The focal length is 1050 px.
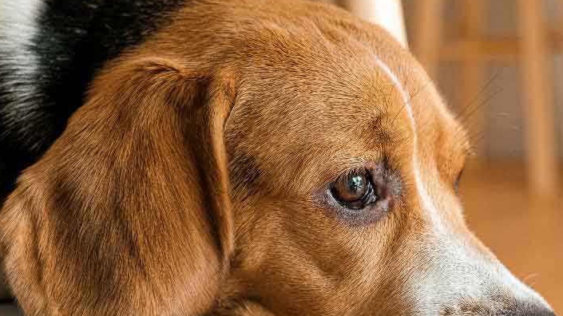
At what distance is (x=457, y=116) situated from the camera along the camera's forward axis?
1447 millimetres

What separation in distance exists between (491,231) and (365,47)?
2.28m

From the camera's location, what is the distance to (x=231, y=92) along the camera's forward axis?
115 centimetres

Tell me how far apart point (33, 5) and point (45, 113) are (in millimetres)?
154

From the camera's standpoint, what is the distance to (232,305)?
1.15 metres

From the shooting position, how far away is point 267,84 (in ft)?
3.81

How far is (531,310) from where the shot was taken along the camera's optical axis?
44.0 inches

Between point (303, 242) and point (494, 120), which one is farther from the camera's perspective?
point (494, 120)

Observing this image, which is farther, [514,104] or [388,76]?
[514,104]

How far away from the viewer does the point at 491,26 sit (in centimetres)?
498

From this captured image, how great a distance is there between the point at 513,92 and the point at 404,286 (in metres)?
3.93

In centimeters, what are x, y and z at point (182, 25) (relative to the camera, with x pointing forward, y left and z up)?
(126, 12, 16)

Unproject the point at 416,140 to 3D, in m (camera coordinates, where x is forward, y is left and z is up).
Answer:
(1.22, -0.16, 0.02)

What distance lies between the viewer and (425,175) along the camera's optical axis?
123 cm

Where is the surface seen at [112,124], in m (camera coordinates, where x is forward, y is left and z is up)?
(1.09, 0.17, 0.03)

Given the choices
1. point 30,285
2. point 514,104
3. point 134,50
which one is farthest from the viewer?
point 514,104

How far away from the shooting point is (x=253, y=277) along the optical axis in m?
1.15

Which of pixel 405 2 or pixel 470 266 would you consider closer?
pixel 470 266

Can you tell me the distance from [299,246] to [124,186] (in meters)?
0.20

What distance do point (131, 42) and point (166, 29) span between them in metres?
0.04

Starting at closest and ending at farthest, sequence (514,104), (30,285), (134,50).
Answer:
(30,285)
(134,50)
(514,104)

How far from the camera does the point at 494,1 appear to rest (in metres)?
4.94

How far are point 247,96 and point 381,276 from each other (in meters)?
0.25
